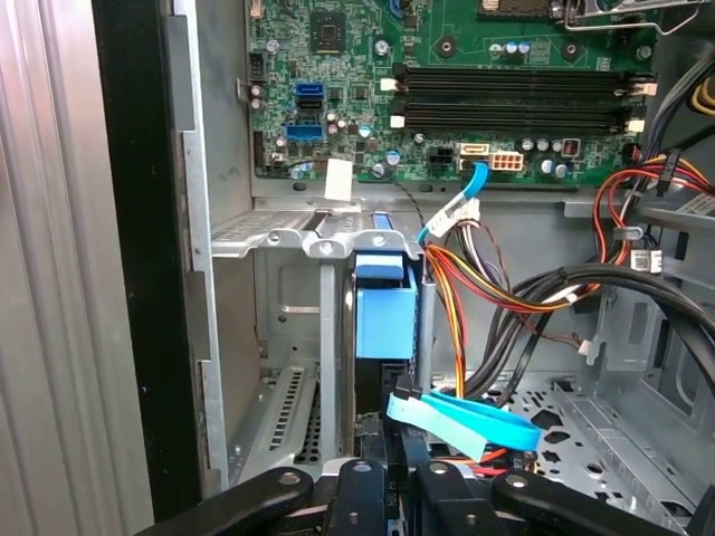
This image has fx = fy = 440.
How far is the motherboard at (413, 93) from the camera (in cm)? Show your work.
Real size ≈ 23.9 cm
Edge pixels: (247, 93), (650, 93)
Size in the image = 650 - 247 = 403 px
Distance = focal length × real size / size in the image = 440 × 23.9 / 403 = 26.1 cm
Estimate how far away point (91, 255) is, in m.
0.319
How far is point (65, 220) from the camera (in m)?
0.313
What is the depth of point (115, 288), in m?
0.325
